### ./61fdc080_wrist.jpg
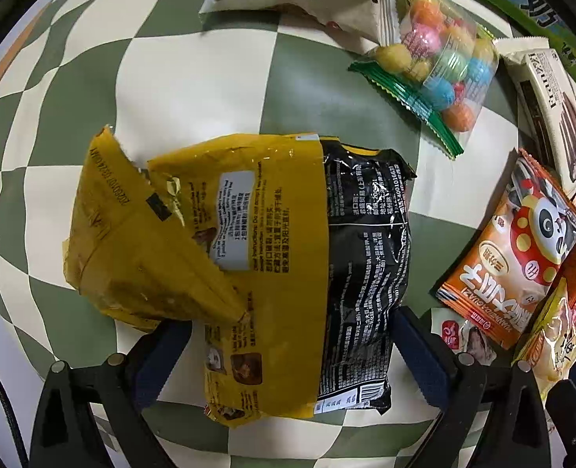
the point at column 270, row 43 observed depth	4.0 inches
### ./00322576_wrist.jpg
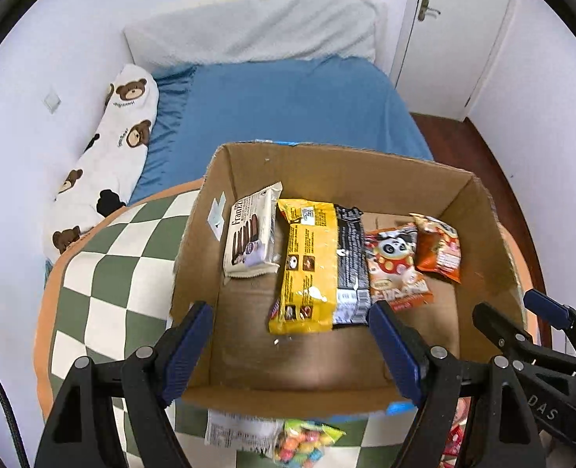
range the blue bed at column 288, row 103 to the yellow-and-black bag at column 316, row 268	35.4 inches
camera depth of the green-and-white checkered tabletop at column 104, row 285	9.9 inches
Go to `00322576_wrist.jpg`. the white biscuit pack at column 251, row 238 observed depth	10.1 inches
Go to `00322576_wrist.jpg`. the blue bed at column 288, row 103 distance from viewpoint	36.3 inches
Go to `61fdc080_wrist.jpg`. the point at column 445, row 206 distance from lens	4.8 inches
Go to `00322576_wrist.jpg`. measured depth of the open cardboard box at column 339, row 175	10.7 inches
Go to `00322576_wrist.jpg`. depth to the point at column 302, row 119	34.6 inches
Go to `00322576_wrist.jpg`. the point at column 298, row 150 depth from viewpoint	9.6 inches
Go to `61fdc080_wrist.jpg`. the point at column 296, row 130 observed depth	4.4 inches
